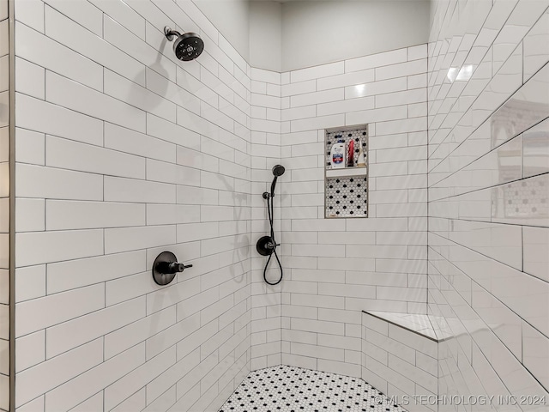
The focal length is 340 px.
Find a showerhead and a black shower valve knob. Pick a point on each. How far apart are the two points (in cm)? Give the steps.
Showerhead: pixel (185, 44), depth: about 172.5 cm
Black shower valve knob: pixel (166, 268), depth: about 177.0 cm
Difference across the image: about 113.5 cm
Depth difference = 177.0 - 172.5 = 4.5 cm
Total distance = sqrt(difference across the image^2 + depth difference^2) = sqrt(113.5^2 + 4.5^2) = 113.6 cm
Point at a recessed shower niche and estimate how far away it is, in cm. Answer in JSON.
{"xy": [346, 172], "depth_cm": 271.6}
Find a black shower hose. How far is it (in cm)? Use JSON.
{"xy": [270, 221], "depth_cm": 272.4}
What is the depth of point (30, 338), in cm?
126.9
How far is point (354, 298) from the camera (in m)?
2.670
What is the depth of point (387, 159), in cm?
262.3
